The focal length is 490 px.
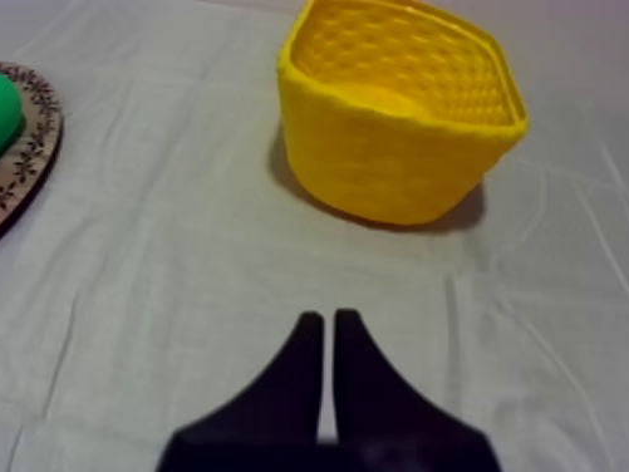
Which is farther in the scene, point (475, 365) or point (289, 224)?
point (289, 224)

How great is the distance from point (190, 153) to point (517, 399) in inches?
12.02

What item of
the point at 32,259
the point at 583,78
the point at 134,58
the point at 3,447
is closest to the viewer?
the point at 3,447

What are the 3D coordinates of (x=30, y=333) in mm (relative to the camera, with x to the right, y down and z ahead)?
(-174, 58, 257)

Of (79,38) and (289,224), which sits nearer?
(289,224)

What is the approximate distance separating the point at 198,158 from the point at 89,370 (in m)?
0.193

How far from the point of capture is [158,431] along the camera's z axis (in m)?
0.237

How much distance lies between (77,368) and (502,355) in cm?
27.0

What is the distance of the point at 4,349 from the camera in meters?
0.246

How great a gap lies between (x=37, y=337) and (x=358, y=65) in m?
0.377

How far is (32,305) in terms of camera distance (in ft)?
0.883

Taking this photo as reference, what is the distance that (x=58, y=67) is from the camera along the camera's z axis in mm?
440

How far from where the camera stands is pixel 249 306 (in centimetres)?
30.1

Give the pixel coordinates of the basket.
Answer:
(396,112)

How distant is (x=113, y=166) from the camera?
14.13 inches

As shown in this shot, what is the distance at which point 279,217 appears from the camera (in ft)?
1.159

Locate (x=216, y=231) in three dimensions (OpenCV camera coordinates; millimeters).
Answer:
(-68, -3, 334)

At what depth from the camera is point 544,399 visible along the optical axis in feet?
0.939
